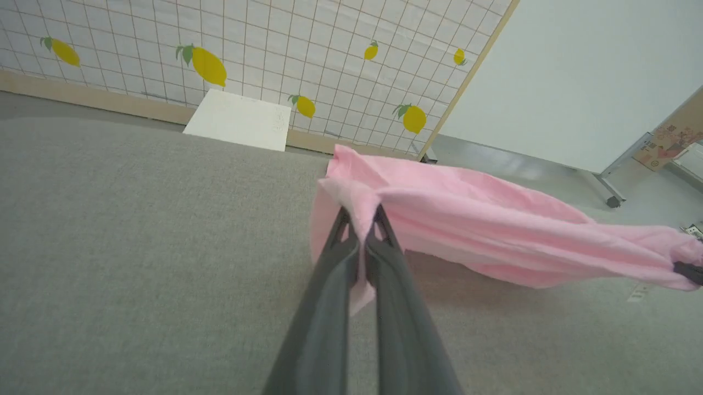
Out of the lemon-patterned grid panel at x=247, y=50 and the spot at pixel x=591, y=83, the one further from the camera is the spot at pixel x=591, y=83.
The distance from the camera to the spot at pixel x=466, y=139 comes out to 1121 millimetres.
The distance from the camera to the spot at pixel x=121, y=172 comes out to 234 millimetres.
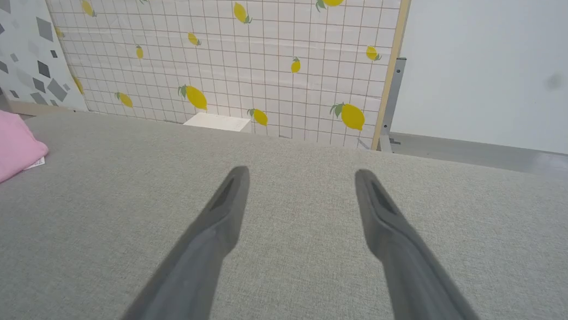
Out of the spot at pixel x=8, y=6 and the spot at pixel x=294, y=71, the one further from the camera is the spot at pixel x=8, y=6.
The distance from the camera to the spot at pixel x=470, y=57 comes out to 835 millimetres.
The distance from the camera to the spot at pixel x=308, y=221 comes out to 285 millimetres.
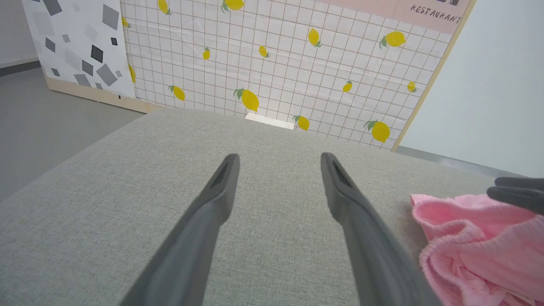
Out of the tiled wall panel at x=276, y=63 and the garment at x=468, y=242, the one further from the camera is the tiled wall panel.
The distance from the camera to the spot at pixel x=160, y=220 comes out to 213 millimetres.
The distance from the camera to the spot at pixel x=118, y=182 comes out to 250 millimetres.
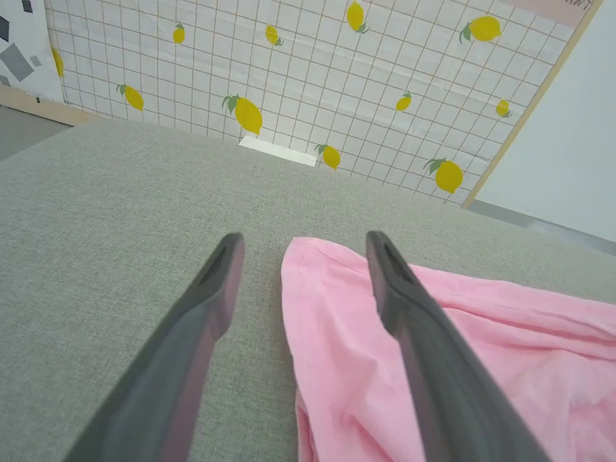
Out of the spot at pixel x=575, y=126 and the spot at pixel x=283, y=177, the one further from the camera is the spot at pixel x=575, y=126.
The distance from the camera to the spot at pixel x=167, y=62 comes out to 796 millimetres.
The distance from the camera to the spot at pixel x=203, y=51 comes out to 768 millimetres.
